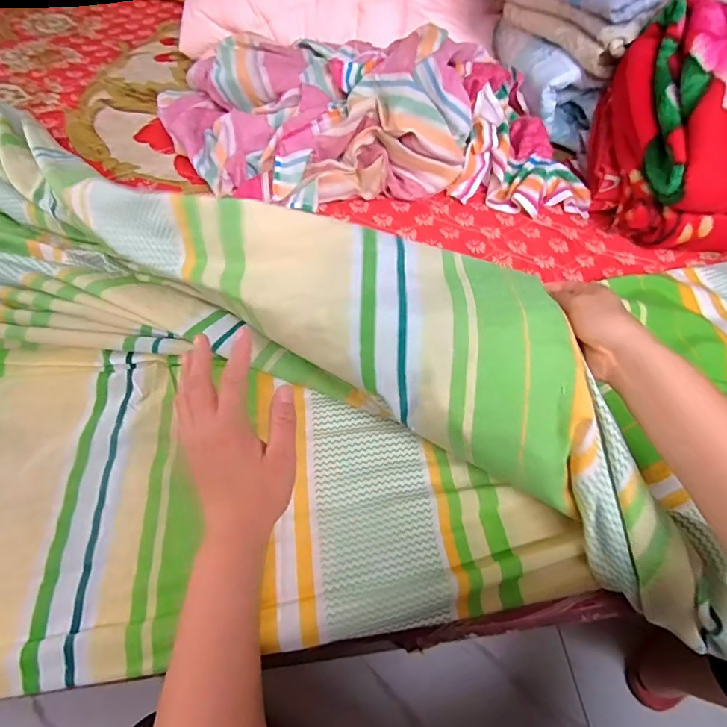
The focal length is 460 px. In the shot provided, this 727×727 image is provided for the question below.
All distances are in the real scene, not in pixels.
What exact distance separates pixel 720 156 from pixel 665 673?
28.86 inches

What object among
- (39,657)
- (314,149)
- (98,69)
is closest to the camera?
(39,657)

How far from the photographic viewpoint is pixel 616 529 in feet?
1.335

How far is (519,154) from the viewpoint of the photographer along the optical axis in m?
0.749

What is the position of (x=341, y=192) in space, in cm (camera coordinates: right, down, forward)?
(-3.3, -25.6, 69.5)

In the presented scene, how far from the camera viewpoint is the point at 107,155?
0.763 m

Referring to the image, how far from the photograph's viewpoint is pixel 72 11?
1.054 meters

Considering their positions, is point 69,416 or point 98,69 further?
point 98,69

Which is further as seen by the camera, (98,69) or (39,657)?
(98,69)

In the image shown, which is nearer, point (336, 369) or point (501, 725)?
point (336, 369)

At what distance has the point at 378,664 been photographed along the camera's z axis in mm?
747

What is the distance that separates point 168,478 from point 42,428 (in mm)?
153

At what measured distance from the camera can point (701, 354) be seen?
58.4 cm

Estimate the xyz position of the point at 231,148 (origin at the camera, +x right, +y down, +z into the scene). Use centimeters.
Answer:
(-20.7, -33.9, 73.0)

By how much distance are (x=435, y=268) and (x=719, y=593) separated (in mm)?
394

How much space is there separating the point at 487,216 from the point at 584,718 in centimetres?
80.4

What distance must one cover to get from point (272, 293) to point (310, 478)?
196 mm

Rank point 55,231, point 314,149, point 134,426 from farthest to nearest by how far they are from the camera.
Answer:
point 314,149 > point 55,231 > point 134,426

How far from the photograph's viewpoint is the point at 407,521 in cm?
45.8

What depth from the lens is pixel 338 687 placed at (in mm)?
734

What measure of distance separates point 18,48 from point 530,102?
101.4cm

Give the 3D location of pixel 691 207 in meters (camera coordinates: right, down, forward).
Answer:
(0.440, -0.209, 0.623)

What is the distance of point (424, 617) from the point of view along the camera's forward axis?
422 mm
